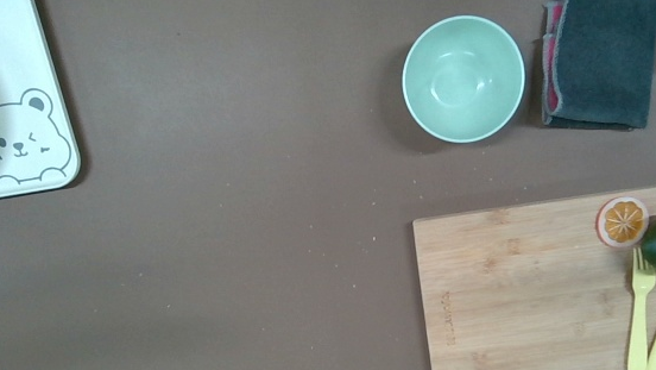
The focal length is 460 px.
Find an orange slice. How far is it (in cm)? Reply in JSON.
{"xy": [623, 218], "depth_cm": 51.0}
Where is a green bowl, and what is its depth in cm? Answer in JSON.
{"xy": [465, 66], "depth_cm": 48.3}
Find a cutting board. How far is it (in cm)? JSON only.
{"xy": [528, 298], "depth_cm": 53.6}
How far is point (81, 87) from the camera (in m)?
0.512
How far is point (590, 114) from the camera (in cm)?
47.5
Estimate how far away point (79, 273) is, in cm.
55.6
